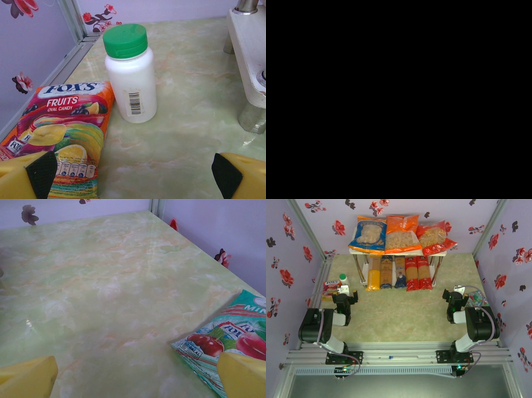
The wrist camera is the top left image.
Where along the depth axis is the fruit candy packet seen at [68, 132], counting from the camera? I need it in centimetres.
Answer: 17.1 cm
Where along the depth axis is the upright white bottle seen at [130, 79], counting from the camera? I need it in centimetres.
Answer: 15.3 cm
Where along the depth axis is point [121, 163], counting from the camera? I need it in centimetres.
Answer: 17.2 cm
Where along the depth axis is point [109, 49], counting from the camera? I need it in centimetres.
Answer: 14.2 cm
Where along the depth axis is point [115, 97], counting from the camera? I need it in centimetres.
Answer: 18.7 cm
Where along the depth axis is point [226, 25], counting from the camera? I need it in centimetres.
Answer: 35.2 cm
